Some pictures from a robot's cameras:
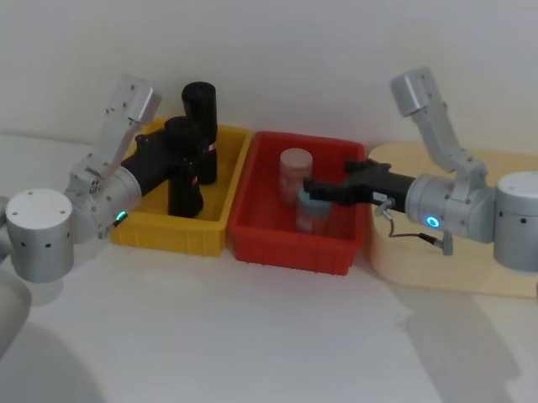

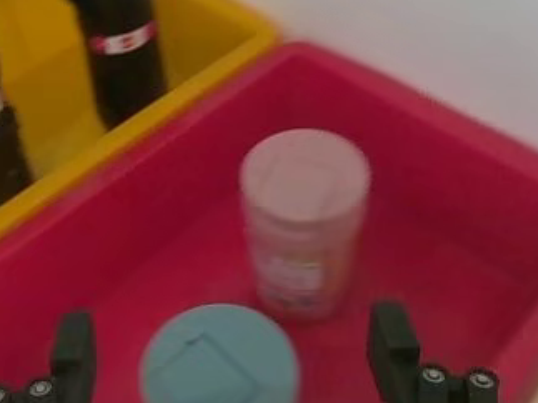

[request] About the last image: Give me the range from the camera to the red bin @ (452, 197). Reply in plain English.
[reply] The red bin @ (452, 197) lies at roughly 316 millimeters from the camera.
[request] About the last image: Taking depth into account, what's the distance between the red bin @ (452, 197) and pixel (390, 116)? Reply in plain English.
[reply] The straight-line distance between the red bin @ (452, 197) and pixel (390, 116) is 48 millimeters.
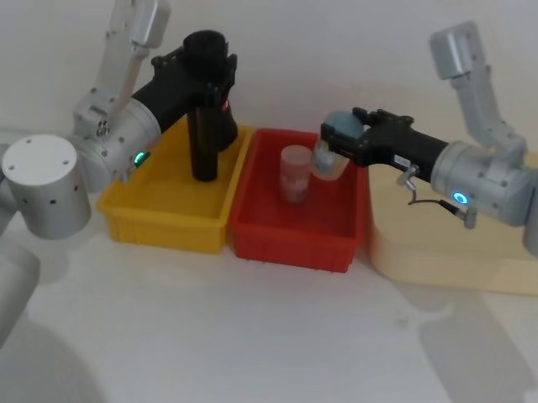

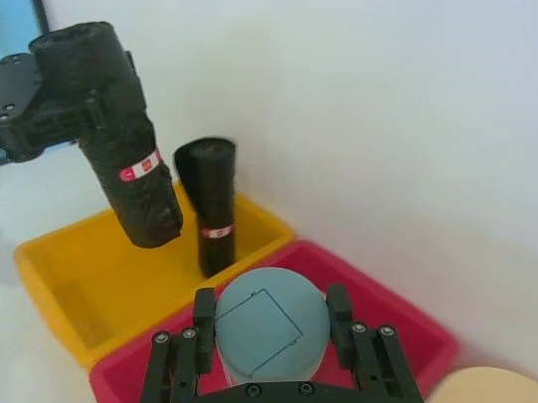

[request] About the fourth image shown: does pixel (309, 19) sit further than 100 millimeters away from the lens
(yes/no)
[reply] yes
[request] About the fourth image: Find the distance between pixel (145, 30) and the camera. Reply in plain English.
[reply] The range from the camera to pixel (145, 30) is 504 millimeters.
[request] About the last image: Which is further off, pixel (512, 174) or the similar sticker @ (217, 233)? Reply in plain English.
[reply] Of pixel (512, 174) and the similar sticker @ (217, 233), the camera is farther from the similar sticker @ (217, 233).
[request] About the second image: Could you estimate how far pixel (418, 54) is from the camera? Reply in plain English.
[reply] Relative to the camera, pixel (418, 54) sits at a depth of 304 millimeters.
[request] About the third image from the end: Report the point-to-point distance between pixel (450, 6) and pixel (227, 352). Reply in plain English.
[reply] Pixel (227, 352) lies at a distance from pixel (450, 6) of about 172 millimeters.
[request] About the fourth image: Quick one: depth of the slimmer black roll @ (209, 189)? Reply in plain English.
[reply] The slimmer black roll @ (209, 189) lies at roughly 374 millimeters from the camera.
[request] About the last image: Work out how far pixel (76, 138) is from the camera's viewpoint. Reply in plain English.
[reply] The estimated depth of pixel (76, 138) from the camera is 209 millimeters.
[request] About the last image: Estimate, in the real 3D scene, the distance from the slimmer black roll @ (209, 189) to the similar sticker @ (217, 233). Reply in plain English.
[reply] Straight-line distance, the slimmer black roll @ (209, 189) to the similar sticker @ (217, 233): 58 millimeters.
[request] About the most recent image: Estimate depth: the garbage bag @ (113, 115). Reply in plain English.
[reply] From where the picture was taken, the garbage bag @ (113, 115) is about 215 millimeters away.
